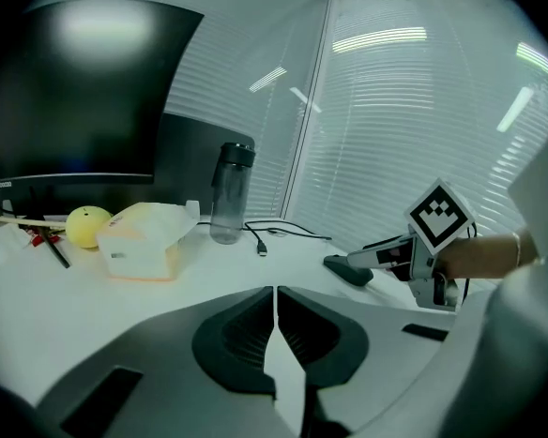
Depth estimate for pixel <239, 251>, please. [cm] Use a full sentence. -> Pixel <239, 251> has a depth from the camera of 26.9cm.
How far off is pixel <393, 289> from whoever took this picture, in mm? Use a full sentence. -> The distance from the camera to pixel <393, 289> is 232mm.
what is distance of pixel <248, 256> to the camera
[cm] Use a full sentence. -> From the lens, pixel <248, 256> is about 26.0cm away.
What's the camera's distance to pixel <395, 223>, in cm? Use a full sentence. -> Measured from the camera, pixel <395, 223> is 32.7cm away.
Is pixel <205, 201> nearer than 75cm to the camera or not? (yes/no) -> yes
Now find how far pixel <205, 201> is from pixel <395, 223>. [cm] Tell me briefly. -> Straight-line distance, pixel <395, 223> to pixel <205, 201>: 52.4cm.
